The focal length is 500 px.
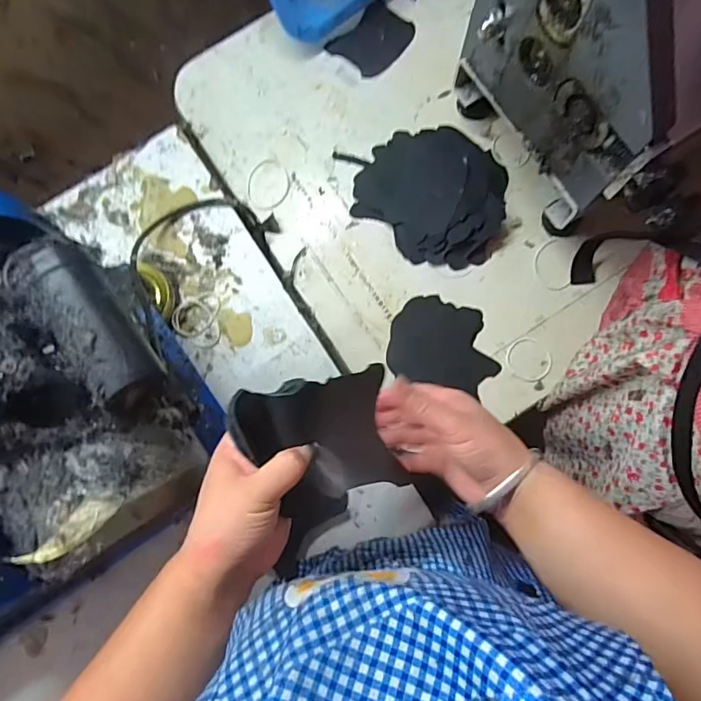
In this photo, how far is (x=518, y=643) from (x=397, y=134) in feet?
1.626

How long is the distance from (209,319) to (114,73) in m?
0.470

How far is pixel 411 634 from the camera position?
20.6cm

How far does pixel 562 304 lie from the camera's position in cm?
54.4

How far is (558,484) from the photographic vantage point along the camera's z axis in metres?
0.339

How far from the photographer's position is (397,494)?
50.6 centimetres

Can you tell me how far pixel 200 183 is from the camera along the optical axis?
0.553 meters

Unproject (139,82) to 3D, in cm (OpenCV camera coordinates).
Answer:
(-32.1, -40.6, 78.6)

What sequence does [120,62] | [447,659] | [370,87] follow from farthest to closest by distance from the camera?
[120,62], [370,87], [447,659]

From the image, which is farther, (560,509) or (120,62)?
(120,62)

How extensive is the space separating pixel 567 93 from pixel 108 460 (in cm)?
44.1

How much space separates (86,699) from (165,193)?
45.6 cm

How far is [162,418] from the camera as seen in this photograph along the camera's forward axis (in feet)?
1.210

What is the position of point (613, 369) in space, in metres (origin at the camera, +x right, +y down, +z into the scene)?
(0.223, 0.016, 0.424)

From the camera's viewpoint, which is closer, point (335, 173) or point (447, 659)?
point (447, 659)

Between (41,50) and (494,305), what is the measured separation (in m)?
0.662

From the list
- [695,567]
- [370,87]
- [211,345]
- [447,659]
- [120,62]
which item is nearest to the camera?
[447,659]

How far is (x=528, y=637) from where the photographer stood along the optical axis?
0.657 ft

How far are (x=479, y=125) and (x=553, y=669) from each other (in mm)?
542

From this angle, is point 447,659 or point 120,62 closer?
point 447,659

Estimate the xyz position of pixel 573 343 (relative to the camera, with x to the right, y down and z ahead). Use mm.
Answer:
(237, -6, 534)

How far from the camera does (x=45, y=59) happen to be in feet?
2.236

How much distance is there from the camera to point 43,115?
2.441 feet
